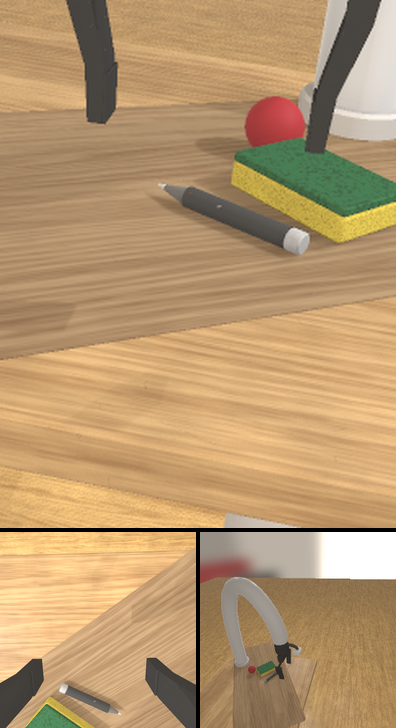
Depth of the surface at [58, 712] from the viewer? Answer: 0.242 meters
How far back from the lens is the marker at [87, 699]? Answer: 0.246 meters
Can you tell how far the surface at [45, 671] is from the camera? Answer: 0.249 meters
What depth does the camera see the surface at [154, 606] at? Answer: 0.224 meters
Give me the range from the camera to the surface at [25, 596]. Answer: 0.223 meters
